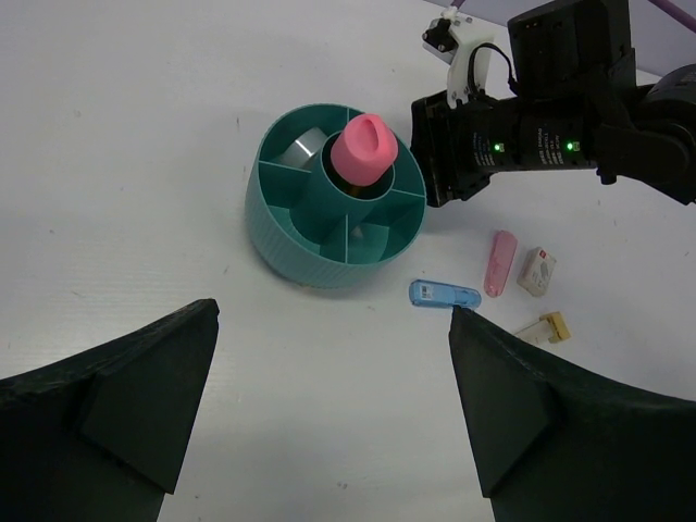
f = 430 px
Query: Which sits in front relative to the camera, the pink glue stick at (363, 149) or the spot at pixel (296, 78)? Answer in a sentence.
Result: When the pink glue stick at (363, 149) and the spot at pixel (296, 78) are compared by distance to the camera, the closer is the pink glue stick at (363, 149).
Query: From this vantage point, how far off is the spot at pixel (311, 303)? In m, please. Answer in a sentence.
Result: The spot at pixel (311, 303) appears at a camera distance of 0.403 metres.
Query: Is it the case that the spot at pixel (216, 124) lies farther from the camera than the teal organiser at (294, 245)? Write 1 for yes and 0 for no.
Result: 1
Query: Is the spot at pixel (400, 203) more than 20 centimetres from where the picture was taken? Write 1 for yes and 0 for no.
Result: 1
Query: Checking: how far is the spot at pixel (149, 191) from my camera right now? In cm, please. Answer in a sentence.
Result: The camera sees the spot at pixel (149, 191) at a depth of 37.9 centimetres.
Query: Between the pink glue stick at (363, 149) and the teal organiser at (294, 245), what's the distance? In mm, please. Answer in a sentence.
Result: The pink glue stick at (363, 149) and the teal organiser at (294, 245) are 85 millimetres apart.
